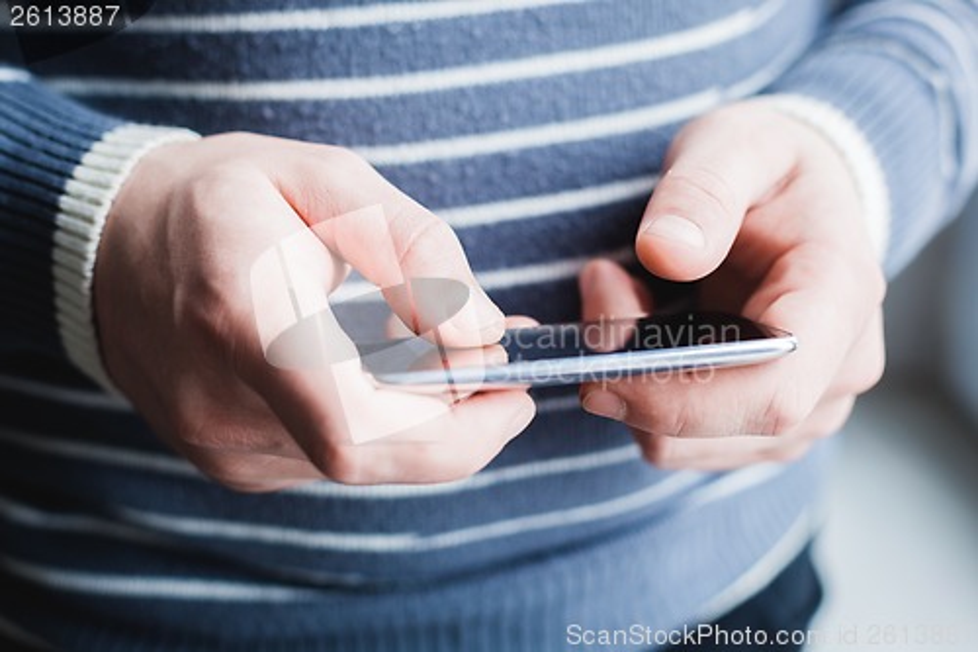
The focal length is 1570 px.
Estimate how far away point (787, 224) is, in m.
0.585
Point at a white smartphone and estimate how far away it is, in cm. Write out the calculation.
Position in the image: (581, 351)
Opposite edges: (366, 367), (793, 335)
Size in the image = sqrt((793 - 366)^2 + (367 - 335)^2) = 428 px
True size: about 13.6 cm
Distance from the camera = focal length * true size / size in the image = 1570 * 13.6 / 428 = 49.9 cm
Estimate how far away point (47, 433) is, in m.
0.657
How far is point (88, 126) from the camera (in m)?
0.577
